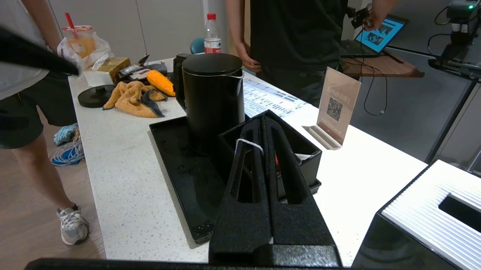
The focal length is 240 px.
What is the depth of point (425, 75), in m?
1.25
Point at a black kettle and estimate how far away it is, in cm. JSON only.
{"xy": [207, 85], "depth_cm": 44.6}
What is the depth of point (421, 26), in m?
1.21
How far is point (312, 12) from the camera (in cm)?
77.6
